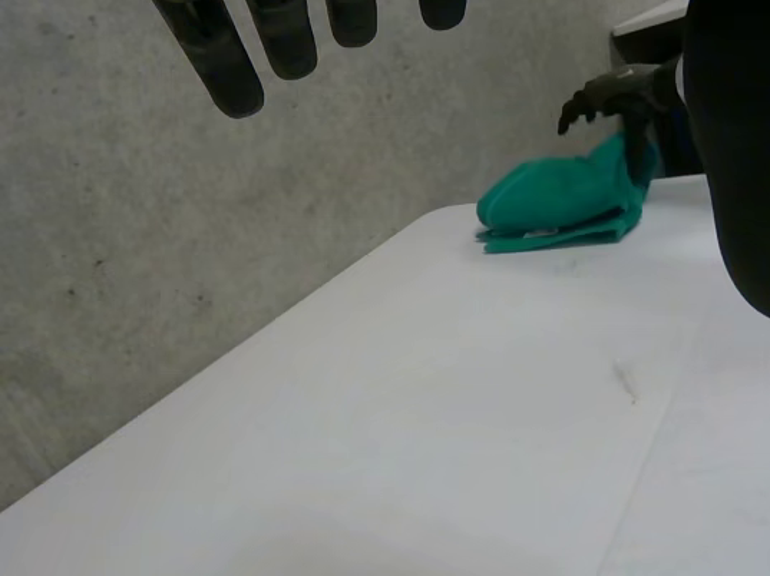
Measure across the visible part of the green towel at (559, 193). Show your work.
True size ≈ 21.1 cm
Edges: (479, 201), (648, 185)
Apparent size = √((648 - 479)² + (201 - 185)²) = 170 px
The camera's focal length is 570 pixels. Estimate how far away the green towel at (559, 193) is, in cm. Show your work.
Depth = focal length · true size / apparent size = 570 · 21.1 / 170 = 70.7 cm
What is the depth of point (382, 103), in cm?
92.8
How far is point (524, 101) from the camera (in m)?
1.274
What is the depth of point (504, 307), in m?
0.559
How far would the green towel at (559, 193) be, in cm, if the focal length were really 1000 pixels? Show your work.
Depth = focal length · true size / apparent size = 1000 · 21.1 / 170 = 124.1 cm
